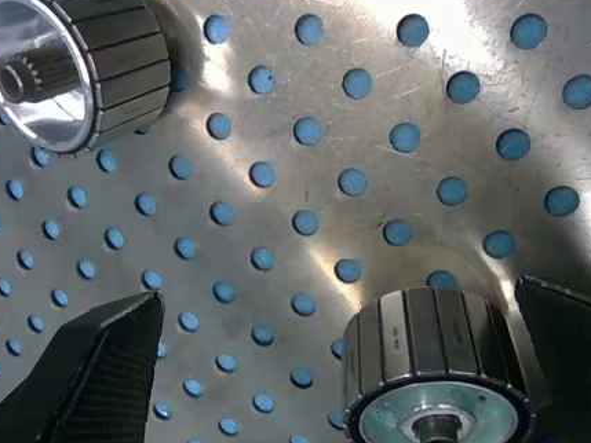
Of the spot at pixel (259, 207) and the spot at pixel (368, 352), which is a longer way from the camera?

the spot at pixel (259, 207)

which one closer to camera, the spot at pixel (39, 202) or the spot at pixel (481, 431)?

the spot at pixel (481, 431)

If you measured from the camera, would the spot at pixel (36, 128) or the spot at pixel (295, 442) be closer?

the spot at pixel (36, 128)

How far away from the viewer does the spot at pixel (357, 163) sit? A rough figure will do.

roughly 0.12 m

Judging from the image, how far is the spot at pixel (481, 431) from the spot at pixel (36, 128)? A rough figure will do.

roughly 0.11 m

